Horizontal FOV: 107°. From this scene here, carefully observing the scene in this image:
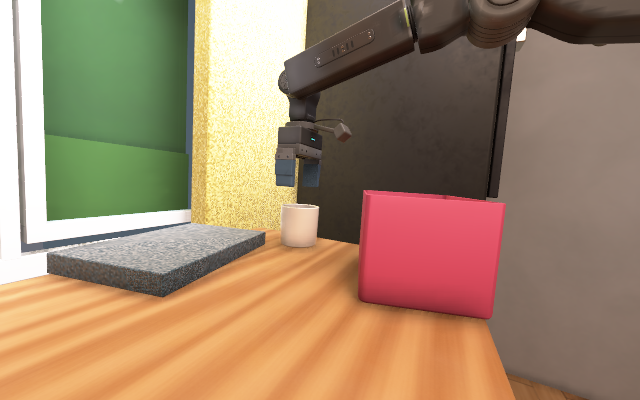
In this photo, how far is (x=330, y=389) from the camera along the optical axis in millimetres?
176

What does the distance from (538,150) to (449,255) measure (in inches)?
46.53

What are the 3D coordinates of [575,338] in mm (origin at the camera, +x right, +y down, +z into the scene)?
(1121, 608, 1049)

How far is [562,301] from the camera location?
1.06 metres

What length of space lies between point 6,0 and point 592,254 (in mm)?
1944

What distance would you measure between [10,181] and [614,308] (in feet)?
6.49

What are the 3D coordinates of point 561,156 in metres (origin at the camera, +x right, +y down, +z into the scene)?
(1.053, -0.190, 1.042)

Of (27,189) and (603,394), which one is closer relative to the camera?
(27,189)

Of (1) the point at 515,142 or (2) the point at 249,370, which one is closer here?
(2) the point at 249,370

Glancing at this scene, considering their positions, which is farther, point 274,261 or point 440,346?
point 274,261

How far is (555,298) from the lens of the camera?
107.2 cm

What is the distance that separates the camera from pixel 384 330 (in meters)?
0.25

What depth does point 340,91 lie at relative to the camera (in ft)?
3.54

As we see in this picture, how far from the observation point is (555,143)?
3.441 feet

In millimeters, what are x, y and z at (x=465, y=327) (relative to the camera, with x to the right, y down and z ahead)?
(162, 142, 267)

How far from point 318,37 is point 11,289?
1.25 meters

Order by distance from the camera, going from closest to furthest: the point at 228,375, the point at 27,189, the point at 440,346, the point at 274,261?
the point at 228,375 → the point at 440,346 → the point at 274,261 → the point at 27,189

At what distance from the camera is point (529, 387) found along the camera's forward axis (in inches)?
42.67

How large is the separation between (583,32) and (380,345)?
0.41 meters

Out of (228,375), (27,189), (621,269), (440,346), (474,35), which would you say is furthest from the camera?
(621,269)

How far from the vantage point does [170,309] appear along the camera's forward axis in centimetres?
26.6

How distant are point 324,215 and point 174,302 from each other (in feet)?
2.90

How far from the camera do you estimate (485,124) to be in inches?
33.50
